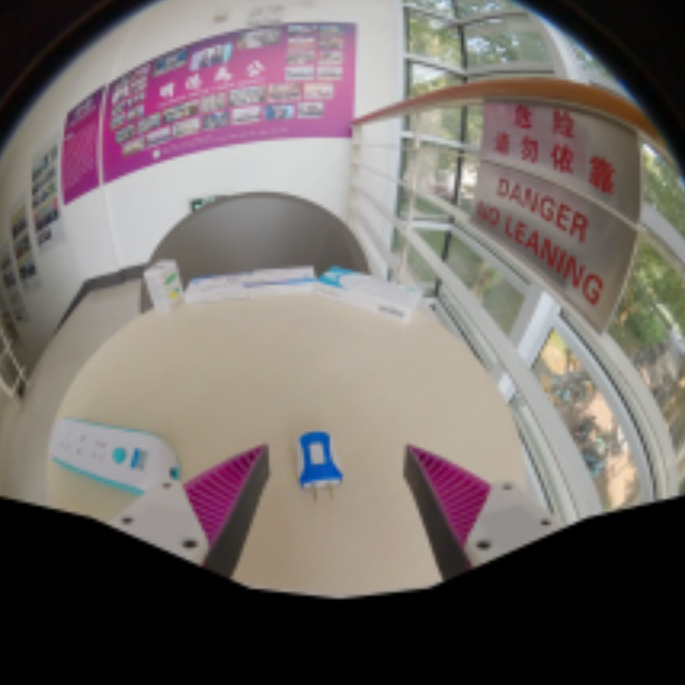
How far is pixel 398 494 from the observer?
20.9 centimetres

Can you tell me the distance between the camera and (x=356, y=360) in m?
0.333

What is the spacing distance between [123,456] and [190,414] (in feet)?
0.307

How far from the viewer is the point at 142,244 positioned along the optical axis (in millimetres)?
1956

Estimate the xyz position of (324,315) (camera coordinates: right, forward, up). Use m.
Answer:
(-0.025, 0.398, 0.039)

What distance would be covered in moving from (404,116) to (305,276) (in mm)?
2151

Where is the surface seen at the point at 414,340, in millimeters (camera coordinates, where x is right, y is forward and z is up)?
(96, 366, 2)

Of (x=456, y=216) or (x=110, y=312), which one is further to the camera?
(x=110, y=312)

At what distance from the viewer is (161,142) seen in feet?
4.516

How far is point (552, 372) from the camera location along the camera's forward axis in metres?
1.281

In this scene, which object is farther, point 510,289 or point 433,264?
point 510,289

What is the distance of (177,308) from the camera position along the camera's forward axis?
402 millimetres

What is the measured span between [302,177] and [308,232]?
125.5cm

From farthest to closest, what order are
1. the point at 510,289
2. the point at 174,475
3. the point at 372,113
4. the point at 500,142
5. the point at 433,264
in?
the point at 510,289
the point at 372,113
the point at 433,264
the point at 500,142
the point at 174,475

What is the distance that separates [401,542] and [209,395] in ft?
0.788

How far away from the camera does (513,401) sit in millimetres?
1617

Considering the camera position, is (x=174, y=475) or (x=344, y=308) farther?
(x=344, y=308)

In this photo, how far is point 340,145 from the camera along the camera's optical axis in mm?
1726

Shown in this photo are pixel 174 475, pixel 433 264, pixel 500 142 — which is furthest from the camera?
pixel 433 264

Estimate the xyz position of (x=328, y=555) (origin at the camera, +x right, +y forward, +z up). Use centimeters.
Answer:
(-1.0, 16.6, -16.1)

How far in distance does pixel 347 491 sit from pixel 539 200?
48.3 centimetres

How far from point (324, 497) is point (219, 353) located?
0.717 feet

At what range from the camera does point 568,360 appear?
114.8cm
